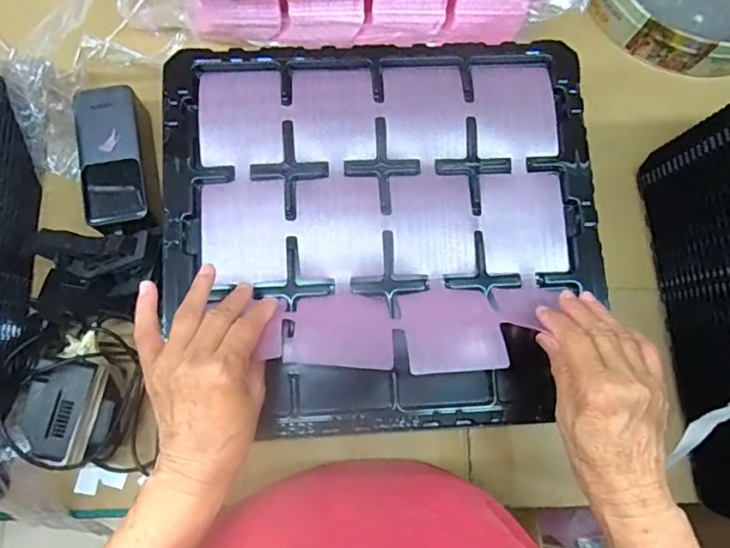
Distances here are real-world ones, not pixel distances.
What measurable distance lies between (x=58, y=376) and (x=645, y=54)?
62.1cm

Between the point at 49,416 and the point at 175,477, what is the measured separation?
14.6cm

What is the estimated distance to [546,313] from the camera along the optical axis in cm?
39.1

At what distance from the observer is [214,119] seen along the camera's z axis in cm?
46.0

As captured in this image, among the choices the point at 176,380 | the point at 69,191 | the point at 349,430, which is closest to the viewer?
the point at 176,380

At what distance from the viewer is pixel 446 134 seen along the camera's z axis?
1.543ft

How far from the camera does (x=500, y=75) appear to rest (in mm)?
479

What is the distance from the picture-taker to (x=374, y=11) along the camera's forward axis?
50.6cm

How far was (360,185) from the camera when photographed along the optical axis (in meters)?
0.457

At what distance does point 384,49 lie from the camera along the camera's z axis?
1.561 ft

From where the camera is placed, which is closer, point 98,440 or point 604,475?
point 604,475

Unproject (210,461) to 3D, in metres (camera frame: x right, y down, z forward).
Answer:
(-0.097, 0.118, 0.334)

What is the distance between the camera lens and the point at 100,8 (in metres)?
0.518

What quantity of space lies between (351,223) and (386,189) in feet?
0.140

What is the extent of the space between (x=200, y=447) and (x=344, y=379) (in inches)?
5.60

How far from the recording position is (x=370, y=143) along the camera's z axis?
1.522ft

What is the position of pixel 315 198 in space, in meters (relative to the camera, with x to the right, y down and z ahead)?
(-0.042, -0.064, 0.455)

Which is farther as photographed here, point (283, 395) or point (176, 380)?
point (283, 395)

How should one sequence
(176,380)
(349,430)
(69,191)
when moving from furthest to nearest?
(69,191)
(349,430)
(176,380)

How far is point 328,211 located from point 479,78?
0.605ft

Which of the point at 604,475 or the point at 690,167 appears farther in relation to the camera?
the point at 690,167

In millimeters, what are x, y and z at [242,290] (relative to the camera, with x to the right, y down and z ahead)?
(-92, 13, 398)

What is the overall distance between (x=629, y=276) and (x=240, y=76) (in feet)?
1.356
